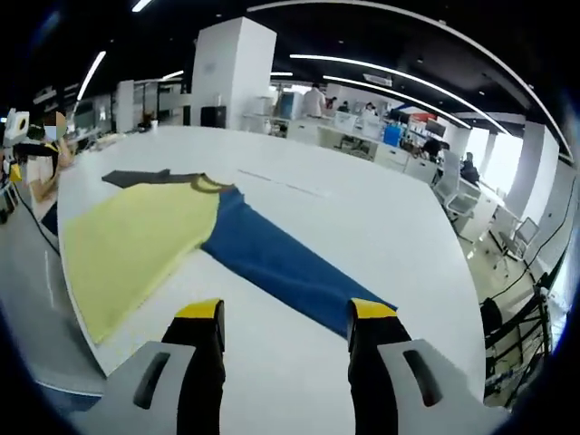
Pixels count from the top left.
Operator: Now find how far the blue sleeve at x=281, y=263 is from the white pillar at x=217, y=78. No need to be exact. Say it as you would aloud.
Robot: Eleven feet
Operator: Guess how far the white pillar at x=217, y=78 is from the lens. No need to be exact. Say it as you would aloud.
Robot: Eight feet
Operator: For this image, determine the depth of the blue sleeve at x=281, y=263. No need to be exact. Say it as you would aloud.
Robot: One foot
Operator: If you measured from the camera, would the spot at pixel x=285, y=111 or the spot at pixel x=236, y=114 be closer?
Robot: The spot at pixel x=285, y=111
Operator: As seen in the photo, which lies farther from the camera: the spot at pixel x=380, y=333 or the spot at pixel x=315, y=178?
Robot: The spot at pixel x=315, y=178
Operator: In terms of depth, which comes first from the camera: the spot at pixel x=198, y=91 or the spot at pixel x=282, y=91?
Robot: The spot at pixel x=282, y=91
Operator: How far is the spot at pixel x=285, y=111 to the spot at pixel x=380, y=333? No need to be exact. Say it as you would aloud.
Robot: Nine feet
